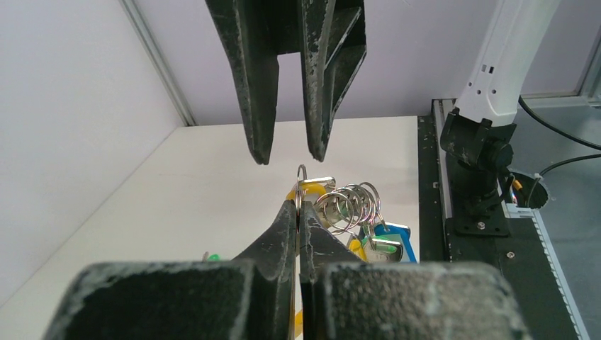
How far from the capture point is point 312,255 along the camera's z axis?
0.083 m

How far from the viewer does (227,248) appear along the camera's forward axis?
1.748 ft

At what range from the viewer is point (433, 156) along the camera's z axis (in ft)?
1.981

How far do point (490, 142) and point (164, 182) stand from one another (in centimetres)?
66.8

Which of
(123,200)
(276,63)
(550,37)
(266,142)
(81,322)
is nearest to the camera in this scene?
(81,322)

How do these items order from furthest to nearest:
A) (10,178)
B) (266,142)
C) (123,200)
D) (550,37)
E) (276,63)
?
(123,200)
(550,37)
(10,178)
(276,63)
(266,142)

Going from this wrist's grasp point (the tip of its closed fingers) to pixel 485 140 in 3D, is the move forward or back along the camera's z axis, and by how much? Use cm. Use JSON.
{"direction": "forward", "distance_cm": 25.0}

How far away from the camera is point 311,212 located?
12.6 centimetres

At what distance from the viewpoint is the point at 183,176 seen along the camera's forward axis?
2.408ft

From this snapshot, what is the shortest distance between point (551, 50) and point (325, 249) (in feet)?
2.536

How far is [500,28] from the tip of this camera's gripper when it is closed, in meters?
0.358

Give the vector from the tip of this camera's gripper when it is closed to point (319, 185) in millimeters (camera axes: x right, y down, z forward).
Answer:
(11, -10, 10)

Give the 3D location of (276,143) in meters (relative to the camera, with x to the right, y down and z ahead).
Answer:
(-0.065, -0.071, 0.755)

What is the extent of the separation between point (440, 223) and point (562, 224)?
16.0cm

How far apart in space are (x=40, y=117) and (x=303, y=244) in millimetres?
729

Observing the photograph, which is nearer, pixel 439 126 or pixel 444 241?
pixel 444 241

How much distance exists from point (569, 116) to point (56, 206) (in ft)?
3.453

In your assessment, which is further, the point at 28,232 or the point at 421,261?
the point at 28,232

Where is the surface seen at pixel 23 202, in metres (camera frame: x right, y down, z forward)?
(-0.527, 0.058, 0.571)

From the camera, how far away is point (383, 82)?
75.1 cm

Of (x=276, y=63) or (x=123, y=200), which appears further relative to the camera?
(x=123, y=200)

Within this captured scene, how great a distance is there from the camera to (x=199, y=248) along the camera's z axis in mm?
547

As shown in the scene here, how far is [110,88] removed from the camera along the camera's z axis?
28.85 inches

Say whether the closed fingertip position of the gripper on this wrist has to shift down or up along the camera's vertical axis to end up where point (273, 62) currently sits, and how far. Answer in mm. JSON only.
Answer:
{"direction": "up", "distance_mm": 75}

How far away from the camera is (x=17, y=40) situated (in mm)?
557

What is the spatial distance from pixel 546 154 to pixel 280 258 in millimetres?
638

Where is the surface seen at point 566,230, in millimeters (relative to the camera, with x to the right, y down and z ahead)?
(368, 81, 422)
